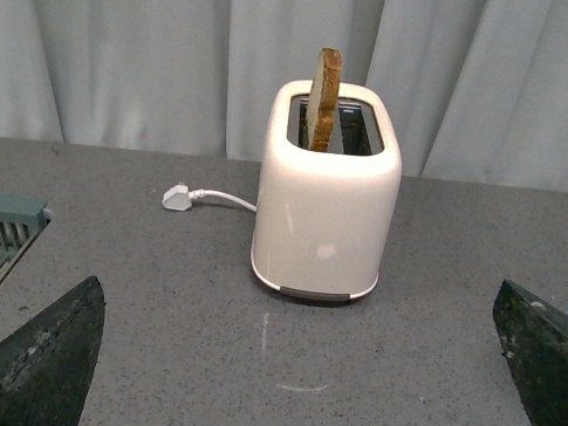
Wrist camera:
Prompt: Need to know the nearer one: point (334, 166) or point (322, 16).
Response: Of point (334, 166) and point (322, 16), the lower depth value goes to point (334, 166).

Prompt: Identify the one closer to the camera: point (259, 355) or point (235, 49).
Response: Looking at point (259, 355) and point (235, 49), what sits nearer the lens is point (259, 355).

Prompt: is the camera less than 10 inches away from point (280, 152)
(Y/N)
Response: N

Prompt: Using depth, how far is point (269, 286) from point (334, 166)?
Response: distance from point (269, 286) to point (334, 166) is roughly 6 inches

Prompt: I want to know how far point (322, 122) is from the camera.
Response: The depth of point (322, 122) is 16 inches.

